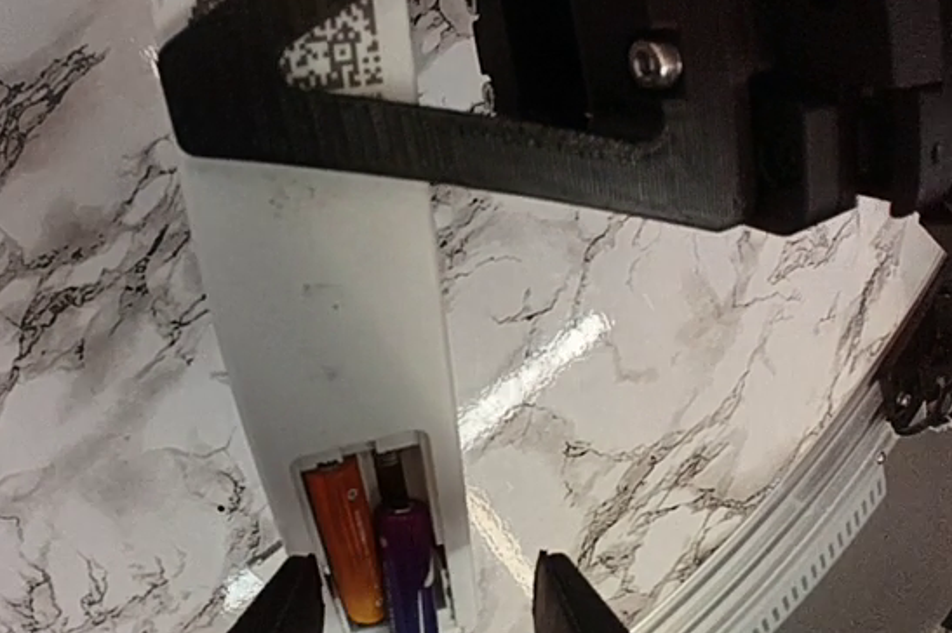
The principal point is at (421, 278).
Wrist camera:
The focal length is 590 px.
Determine where the QR label lies with respect to the gripper's fingertips, reporting x, y, z in cm with camera axes x forward, y left, z up.
(-1.8, 1.3, 8.3)
Relative to the gripper's fingertips, what are the x, y and z of the orange battery? Camera axes x forward, y left, z up; units cm.
(0.3, 1.6, 1.7)
